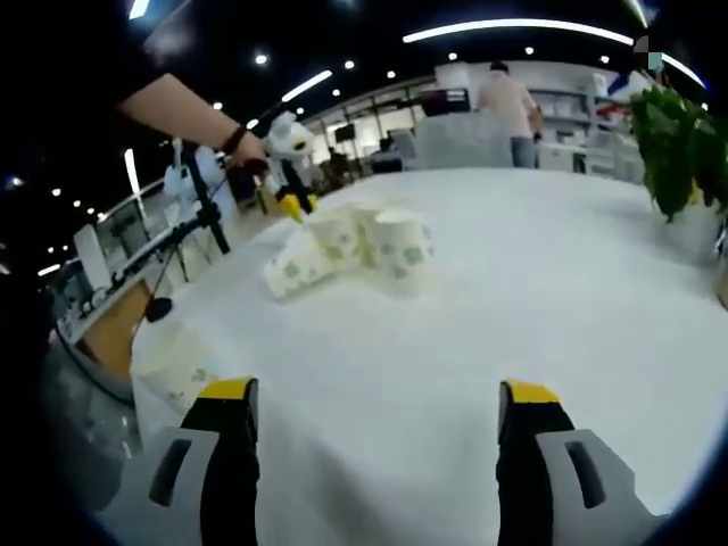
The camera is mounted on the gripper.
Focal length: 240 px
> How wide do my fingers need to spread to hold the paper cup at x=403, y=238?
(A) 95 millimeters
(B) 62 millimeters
B
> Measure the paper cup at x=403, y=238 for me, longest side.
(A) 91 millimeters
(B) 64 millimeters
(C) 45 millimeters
A
